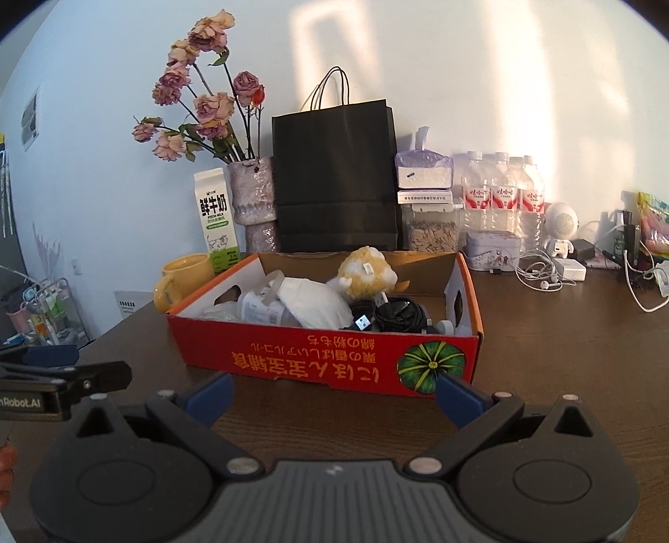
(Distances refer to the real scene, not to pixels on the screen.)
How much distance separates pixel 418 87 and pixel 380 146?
0.203m

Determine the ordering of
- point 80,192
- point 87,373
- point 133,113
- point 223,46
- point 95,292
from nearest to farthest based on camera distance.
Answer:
1. point 87,373
2. point 223,46
3. point 133,113
4. point 80,192
5. point 95,292

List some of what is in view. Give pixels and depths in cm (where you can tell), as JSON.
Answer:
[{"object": "yellow mug", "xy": [184, 280], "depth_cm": 48.0}, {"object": "red cardboard box", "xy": [318, 359], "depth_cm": 28.1}, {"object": "yellow plush toy", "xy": [366, 272], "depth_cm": 32.3}, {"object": "clear bottle", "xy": [261, 309]}, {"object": "tin", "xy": [494, 249], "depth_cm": 52.1}, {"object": "white cloth", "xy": [314, 301], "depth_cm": 35.3}]

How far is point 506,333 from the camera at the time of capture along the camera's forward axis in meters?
0.351

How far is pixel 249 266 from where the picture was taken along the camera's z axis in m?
0.487

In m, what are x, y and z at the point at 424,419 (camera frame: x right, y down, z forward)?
(0.077, 0.102, 0.247)

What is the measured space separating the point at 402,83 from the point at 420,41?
0.393ft

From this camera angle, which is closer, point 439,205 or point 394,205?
point 439,205

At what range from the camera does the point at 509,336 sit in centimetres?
34.3

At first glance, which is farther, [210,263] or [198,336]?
[210,263]

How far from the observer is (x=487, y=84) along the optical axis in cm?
48.8

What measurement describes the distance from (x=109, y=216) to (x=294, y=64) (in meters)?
0.949

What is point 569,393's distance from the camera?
0.238 m

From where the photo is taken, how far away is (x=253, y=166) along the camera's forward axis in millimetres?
609

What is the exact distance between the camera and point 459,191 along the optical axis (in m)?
0.594

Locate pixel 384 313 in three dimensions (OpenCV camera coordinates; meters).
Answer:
(0.048, 0.012, 0.305)

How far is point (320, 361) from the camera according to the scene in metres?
0.281

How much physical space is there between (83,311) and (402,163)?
183.6 centimetres
